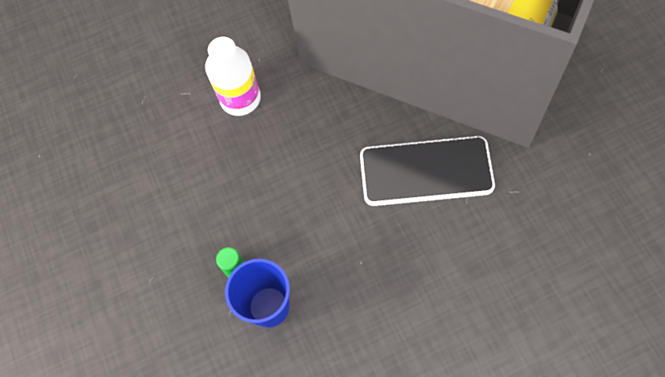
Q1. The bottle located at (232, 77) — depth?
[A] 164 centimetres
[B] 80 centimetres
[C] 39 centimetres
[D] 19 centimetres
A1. [B]

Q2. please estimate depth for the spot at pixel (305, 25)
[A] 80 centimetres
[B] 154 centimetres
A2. [A]

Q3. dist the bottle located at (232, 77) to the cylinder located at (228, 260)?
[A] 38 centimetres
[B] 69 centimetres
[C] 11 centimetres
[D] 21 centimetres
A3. [D]

